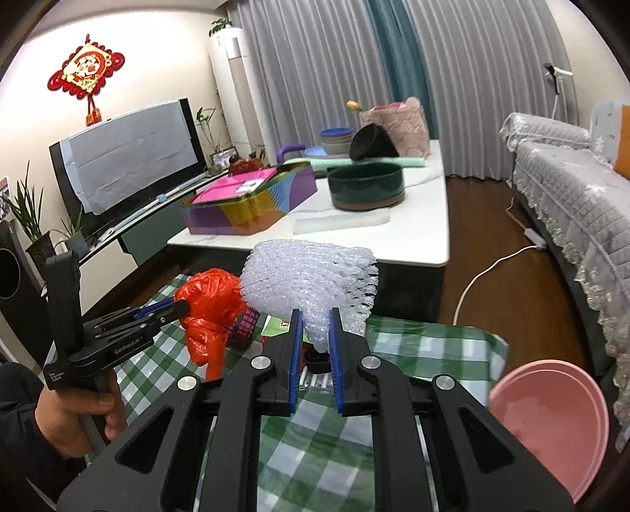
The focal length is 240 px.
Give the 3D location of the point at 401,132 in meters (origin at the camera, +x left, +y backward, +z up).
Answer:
(-0.274, -0.654, 0.399)

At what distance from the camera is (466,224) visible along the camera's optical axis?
3.566 ft

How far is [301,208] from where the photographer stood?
1.587ft

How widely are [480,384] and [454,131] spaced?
2014 mm

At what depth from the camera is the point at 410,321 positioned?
0.988 feet

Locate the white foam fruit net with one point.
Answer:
(311,276)

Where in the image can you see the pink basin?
[551,425]

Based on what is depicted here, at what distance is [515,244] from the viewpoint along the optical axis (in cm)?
82.9

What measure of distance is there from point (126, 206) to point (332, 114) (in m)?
1.794

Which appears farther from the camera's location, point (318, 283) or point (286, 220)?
point (286, 220)

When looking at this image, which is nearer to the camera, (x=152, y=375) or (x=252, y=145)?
(x=152, y=375)

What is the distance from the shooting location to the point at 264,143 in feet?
6.169

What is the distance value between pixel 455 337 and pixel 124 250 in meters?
1.475

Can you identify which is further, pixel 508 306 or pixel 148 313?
pixel 508 306

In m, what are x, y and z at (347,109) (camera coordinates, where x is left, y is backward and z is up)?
(-0.283, -1.798, 1.293)

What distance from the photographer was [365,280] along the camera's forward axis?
0.442 feet

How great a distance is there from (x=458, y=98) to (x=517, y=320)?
1.735m

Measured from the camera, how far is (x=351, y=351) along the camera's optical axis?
0.084m

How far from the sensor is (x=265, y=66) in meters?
1.770
